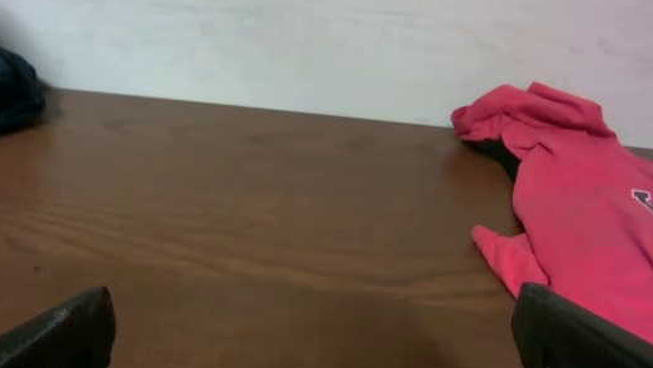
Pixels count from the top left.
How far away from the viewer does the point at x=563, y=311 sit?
8.2 cm
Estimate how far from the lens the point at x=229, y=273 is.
33.0 cm
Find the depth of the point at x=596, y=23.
51.8 cm
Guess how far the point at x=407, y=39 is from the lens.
54.7 cm
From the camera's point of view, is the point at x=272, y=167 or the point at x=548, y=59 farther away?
the point at x=548, y=59
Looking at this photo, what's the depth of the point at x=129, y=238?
35.3 cm
